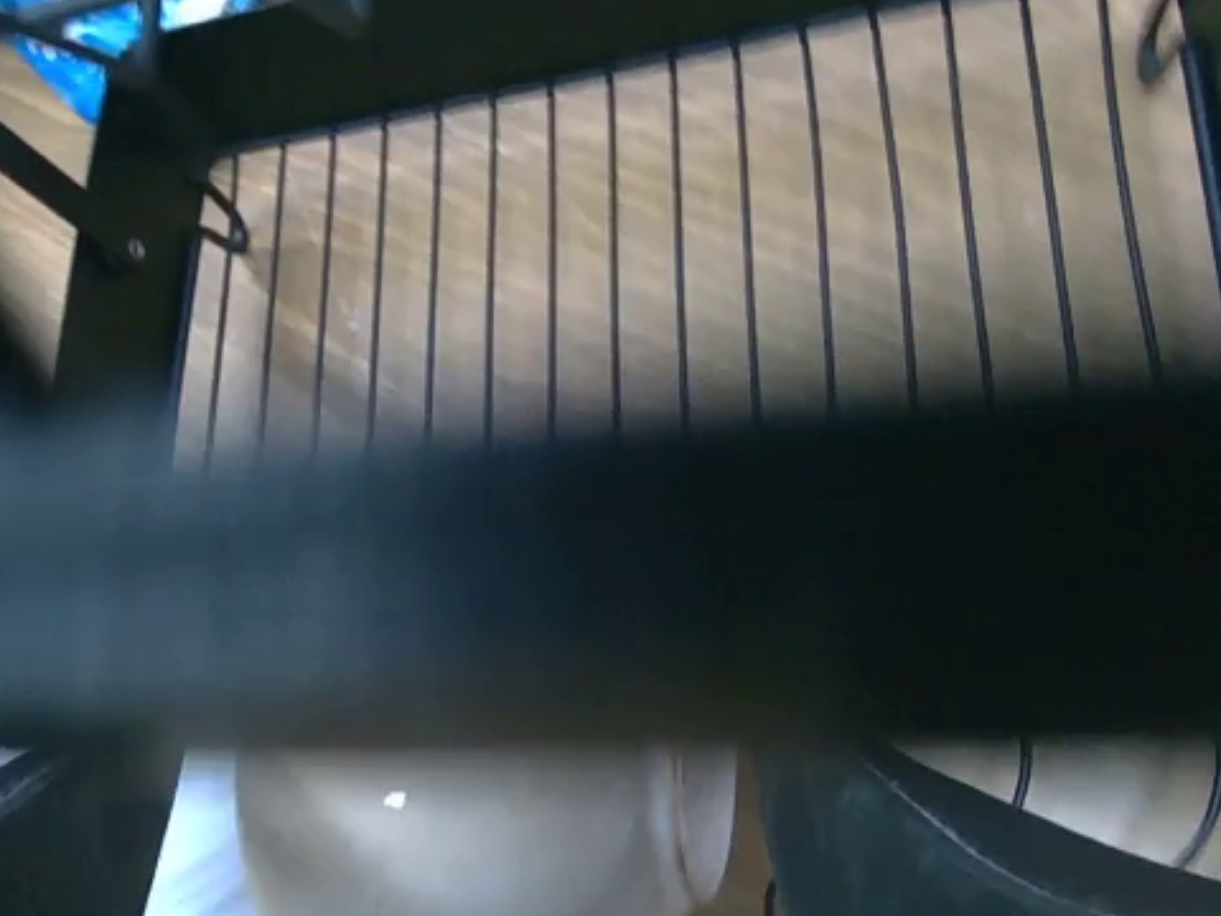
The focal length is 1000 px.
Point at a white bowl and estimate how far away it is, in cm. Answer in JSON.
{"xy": [433, 891], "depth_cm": 15.1}
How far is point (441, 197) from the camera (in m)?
0.316
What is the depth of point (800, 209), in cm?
27.5
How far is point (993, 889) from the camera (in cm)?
7.6
